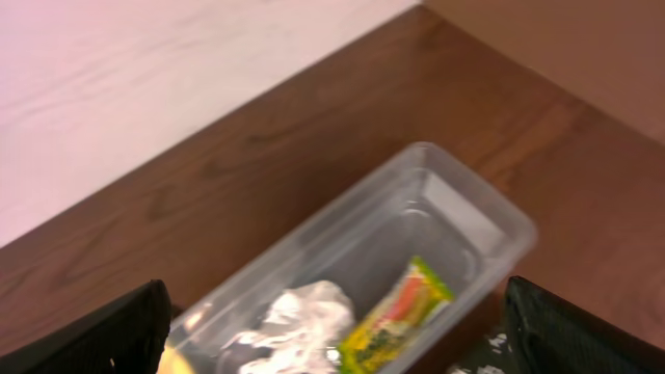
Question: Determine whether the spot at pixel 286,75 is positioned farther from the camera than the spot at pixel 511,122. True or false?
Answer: True.

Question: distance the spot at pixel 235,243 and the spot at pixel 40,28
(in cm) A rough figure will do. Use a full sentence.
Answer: The segment joining the spot at pixel 235,243 and the spot at pixel 40,28 has a length of 30 centimeters.

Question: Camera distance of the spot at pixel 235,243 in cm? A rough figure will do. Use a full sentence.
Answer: The z-distance from the camera to the spot at pixel 235,243 is 42 centimeters.

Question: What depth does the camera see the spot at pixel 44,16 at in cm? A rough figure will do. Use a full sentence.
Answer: The scene depth at the spot at pixel 44,16 is 33 centimeters.

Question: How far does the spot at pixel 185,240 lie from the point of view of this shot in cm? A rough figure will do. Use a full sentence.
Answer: Measured from the camera, the spot at pixel 185,240 is 43 centimeters away.

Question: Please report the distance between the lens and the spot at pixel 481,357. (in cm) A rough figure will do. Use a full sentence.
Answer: The z-distance from the camera to the spot at pixel 481,357 is 32 centimeters.

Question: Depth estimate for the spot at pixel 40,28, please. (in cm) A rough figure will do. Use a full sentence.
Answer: The distance from the camera to the spot at pixel 40,28 is 33 centimeters.

